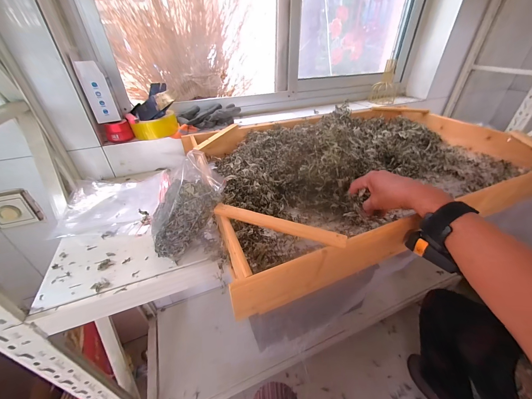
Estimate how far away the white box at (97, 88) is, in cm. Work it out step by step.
Edge pixels: (84, 61), (110, 122)
Actual span ≈ 16.3 cm
Span in the image = sqrt((110 - 84)^2 + (122 - 61)^2) = 66 px
Focal length ≈ 230 px
Distance = focal length * actual span / span in the image = 230 * 16.3 / 66 = 56.8 cm
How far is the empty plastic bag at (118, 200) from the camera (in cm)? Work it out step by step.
Edge pixels: (52, 236), (169, 172)
Actual span ≈ 30.6 cm
Span in the image = sqrt((169 - 52)^2 + (236 - 172)^2) = 133 px
Distance = focal length * actual span / span in the image = 230 * 30.6 / 133 = 52.9 cm
